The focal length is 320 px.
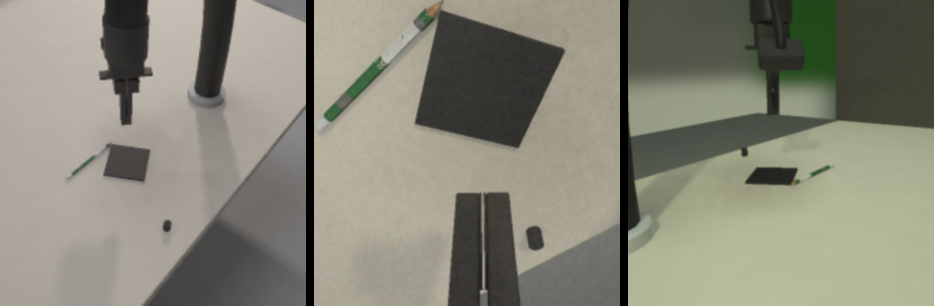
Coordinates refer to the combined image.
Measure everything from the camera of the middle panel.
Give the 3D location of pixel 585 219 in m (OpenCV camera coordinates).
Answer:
(0.118, 0.065, 0.310)

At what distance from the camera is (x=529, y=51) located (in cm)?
19.9

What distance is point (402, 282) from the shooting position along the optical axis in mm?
379

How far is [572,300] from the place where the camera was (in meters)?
1.935

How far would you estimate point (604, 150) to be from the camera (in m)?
0.255

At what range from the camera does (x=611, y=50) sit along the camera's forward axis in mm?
203

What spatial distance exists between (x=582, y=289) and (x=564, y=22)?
198.0 centimetres

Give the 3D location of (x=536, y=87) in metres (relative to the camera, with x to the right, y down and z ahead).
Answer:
(0.048, -0.046, 0.214)

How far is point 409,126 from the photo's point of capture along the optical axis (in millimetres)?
242

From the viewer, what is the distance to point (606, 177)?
27.4 cm

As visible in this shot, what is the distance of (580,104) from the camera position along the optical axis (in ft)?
0.749
